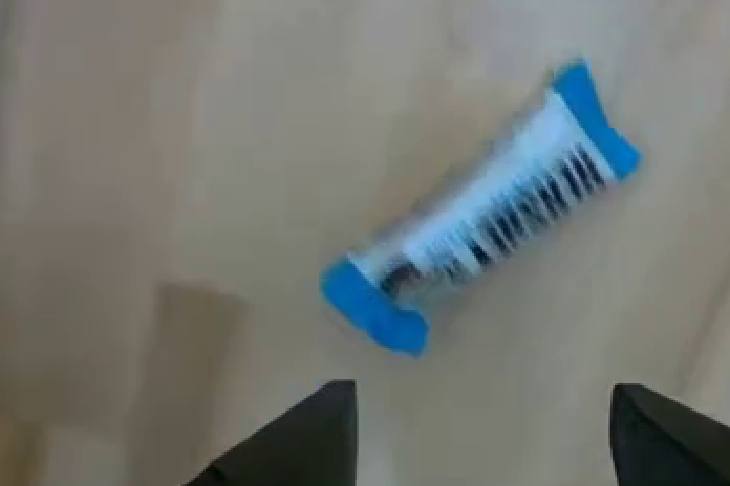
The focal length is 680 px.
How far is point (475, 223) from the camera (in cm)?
17.5
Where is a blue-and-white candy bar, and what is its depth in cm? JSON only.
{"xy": [481, 214], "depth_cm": 17.5}
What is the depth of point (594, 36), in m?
0.183
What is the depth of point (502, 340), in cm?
21.0
